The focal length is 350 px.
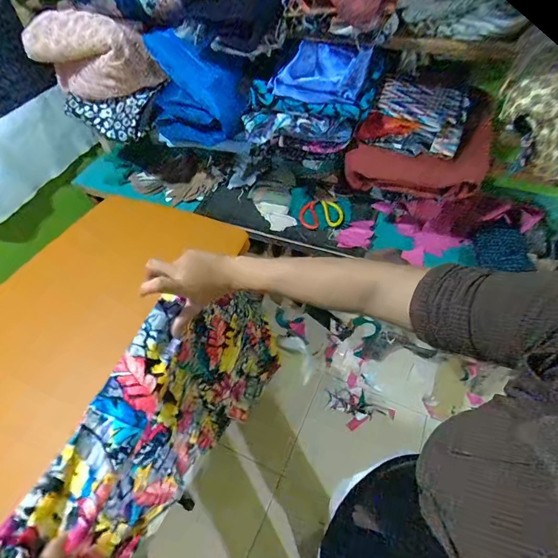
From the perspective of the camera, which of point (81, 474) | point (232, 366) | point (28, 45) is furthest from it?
point (28, 45)

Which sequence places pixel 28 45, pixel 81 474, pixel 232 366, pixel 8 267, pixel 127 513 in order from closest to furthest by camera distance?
pixel 81 474, pixel 127 513, pixel 232 366, pixel 28 45, pixel 8 267

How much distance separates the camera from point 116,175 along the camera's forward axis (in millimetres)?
1188

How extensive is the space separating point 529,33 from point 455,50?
12.3 cm

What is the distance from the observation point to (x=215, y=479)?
1132 millimetres

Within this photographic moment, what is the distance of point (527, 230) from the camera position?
0.910m

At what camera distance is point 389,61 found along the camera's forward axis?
0.715 meters

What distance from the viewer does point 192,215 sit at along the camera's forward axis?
1022 millimetres

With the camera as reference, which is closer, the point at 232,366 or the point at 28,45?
the point at 232,366

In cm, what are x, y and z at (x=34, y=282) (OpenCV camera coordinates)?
(-58.0, 0.8, 82.7)

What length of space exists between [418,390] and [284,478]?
572 millimetres

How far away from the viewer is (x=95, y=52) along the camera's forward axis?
2.621 feet

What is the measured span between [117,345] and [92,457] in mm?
597

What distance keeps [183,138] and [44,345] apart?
62.2 centimetres

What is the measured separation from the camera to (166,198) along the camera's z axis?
113.5 centimetres

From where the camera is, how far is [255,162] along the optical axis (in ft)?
3.701

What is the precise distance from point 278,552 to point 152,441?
0.895 m

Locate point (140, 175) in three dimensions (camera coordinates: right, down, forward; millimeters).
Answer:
(-473, -353, 1192)

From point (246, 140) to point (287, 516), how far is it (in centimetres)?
112.6

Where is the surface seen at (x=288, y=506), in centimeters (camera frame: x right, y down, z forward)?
(3.1, 73.2, 112.2)

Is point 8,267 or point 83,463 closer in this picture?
point 83,463

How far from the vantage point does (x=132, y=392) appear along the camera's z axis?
0.405 metres

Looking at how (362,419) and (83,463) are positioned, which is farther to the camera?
(362,419)
